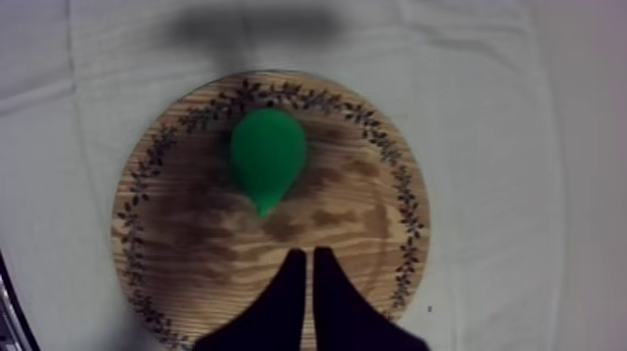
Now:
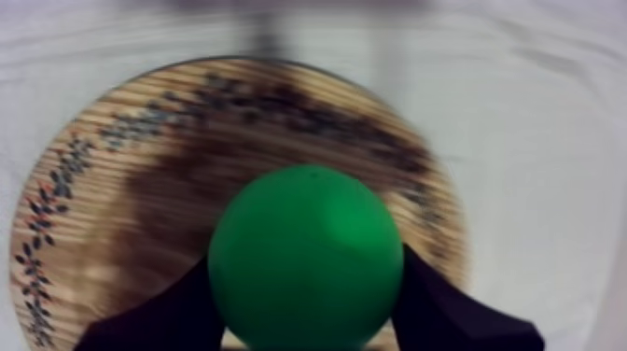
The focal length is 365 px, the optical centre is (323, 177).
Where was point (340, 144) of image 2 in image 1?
[324, 112]
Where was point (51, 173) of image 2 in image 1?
[147, 150]
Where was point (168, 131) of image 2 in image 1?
[223, 116]
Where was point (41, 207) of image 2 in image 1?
[140, 174]
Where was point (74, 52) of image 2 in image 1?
[157, 76]
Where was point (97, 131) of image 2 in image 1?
[179, 120]
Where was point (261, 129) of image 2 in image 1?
[278, 109]
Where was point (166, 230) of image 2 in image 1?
[225, 179]
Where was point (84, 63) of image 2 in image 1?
[164, 82]
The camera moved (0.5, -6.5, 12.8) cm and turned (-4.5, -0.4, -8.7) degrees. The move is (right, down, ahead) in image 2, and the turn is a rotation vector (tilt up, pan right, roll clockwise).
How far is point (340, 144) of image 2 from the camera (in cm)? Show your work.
Match in image 1: (324, 112)
Lens distortion: small
Corrected for the turn = (324, 112) rotated by (4.5, 0.4, 8.7) degrees = (339, 83)
Parallax in y = 83 - 144 = -61 px
Pixels from centre = 83 - 177 = -94 px
Depth = (focal length * move down - pixels from centre * move ahead) / parallax = (365 * (-6.5) - (-94) * 12.8) / (-61) = (-2372.5 - (-1203.2)) / (-61) = -1169.3 / (-61) = 19.2 cm
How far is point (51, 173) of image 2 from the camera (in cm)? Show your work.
Match in image 1: (147, 150)
Lens distortion: too large to triangulate
Estimated depth ~ 15.7 cm
